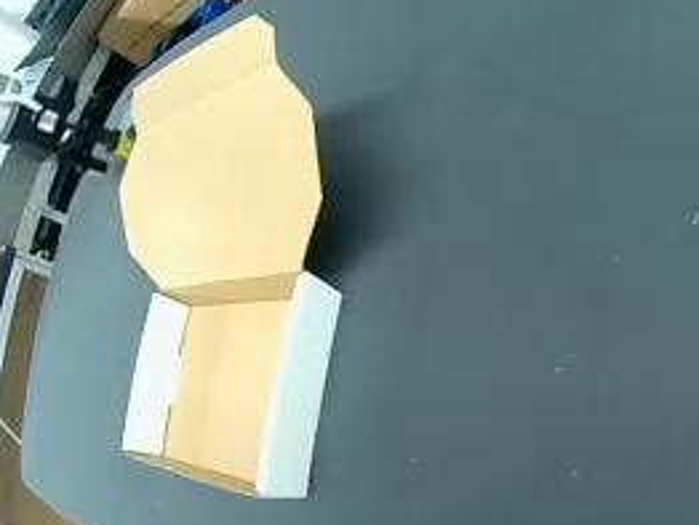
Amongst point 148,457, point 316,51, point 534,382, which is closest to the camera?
point 534,382

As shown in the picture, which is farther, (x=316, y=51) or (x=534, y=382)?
(x=316, y=51)

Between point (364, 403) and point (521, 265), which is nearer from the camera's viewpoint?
point (521, 265)

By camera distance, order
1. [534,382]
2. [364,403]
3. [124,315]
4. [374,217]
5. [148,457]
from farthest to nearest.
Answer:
[124,315], [148,457], [374,217], [364,403], [534,382]

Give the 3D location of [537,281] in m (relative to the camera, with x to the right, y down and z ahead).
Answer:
(0.106, 0.010, 0.306)

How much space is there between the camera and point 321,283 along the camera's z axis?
0.384 meters

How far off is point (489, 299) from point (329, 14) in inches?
16.36

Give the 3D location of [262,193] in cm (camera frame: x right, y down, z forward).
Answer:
(-6.1, -4.8, 38.1)

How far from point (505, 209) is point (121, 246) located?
535 millimetres

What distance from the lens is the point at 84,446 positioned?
609 mm

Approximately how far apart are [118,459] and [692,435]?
21.18 inches

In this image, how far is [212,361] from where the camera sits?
1.553 ft

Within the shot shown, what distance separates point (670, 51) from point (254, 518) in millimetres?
436

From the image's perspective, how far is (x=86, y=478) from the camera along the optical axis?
585mm

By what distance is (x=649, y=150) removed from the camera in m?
0.292

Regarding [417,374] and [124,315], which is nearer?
[417,374]

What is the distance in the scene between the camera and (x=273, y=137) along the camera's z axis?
0.368 m

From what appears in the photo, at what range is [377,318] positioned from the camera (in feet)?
1.214

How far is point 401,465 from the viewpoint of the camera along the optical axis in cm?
31.8

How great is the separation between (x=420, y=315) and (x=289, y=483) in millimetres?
138

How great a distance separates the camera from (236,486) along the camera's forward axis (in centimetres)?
36.9

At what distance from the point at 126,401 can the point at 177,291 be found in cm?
16.0

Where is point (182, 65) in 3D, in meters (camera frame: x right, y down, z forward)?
(-0.144, -0.160, 0.426)
